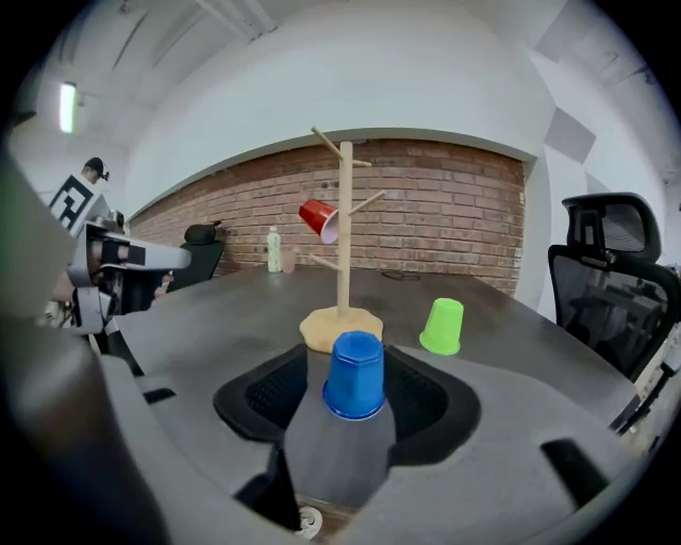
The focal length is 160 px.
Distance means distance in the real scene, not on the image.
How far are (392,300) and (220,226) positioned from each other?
50.16 inches

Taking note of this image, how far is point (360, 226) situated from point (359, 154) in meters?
0.381

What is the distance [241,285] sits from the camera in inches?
21.06

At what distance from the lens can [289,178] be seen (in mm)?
841

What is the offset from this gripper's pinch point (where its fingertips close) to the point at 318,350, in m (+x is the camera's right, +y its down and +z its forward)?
(-0.028, 0.080, 0.131)

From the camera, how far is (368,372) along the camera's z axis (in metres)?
0.129

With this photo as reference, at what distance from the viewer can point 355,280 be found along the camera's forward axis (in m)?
0.639

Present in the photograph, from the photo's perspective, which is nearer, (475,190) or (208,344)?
(208,344)

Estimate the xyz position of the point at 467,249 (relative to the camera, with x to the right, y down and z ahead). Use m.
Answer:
(0.652, -0.090, 0.692)

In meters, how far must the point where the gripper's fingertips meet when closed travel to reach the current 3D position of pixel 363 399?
0.088

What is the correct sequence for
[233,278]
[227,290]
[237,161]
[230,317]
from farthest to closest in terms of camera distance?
1. [237,161]
2. [233,278]
3. [227,290]
4. [230,317]

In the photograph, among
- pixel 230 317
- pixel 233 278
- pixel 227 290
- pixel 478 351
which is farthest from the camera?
pixel 233 278

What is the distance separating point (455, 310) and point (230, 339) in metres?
0.390

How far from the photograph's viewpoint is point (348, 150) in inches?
9.09

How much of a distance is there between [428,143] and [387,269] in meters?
0.700

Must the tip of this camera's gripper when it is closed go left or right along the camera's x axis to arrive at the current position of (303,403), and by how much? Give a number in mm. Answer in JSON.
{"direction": "left", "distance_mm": 35}

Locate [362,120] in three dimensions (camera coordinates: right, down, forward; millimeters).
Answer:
(100, -664, 573)

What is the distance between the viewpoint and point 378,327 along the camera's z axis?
290 mm

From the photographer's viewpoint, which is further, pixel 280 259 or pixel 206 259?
pixel 206 259

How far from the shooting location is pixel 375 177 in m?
0.739

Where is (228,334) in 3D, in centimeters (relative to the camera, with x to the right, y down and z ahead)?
(-21.5, 13.0, 25.8)

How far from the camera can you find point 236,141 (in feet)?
2.386

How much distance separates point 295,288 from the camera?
0.530 metres

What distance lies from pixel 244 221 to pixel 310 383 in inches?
43.30

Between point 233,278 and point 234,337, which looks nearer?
point 234,337

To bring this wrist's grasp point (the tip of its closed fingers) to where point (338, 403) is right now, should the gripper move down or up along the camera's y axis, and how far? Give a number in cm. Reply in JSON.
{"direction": "down", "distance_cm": 9.1}

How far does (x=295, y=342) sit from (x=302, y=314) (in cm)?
10.0
